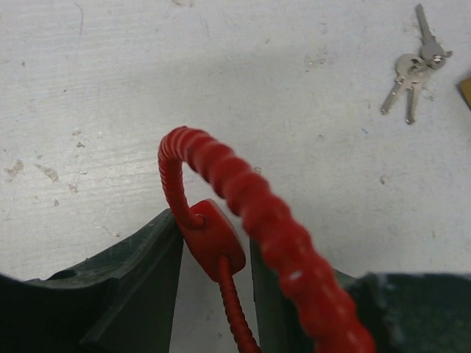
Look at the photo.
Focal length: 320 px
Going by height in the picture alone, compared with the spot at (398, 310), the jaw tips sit higher.
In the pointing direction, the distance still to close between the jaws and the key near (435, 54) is 4.2 in.
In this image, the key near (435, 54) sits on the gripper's right.
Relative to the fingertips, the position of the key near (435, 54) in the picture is higher.
